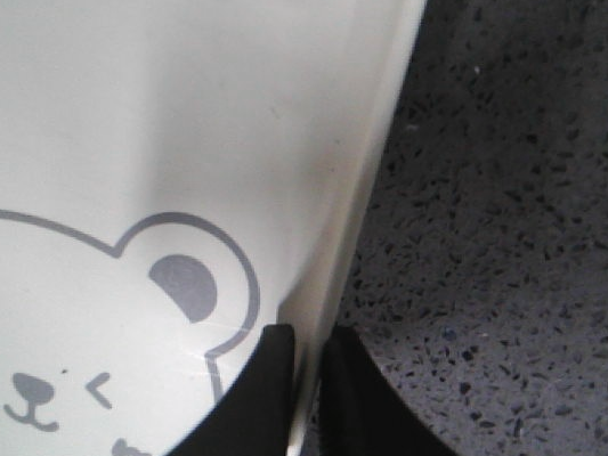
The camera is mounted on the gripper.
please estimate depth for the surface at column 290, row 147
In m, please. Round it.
0.13

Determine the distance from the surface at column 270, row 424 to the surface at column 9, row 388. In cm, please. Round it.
11

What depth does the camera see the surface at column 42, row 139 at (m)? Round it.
0.14

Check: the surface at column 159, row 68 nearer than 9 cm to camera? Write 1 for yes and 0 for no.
0

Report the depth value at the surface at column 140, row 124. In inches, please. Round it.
5

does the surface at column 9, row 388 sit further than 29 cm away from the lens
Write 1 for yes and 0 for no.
0

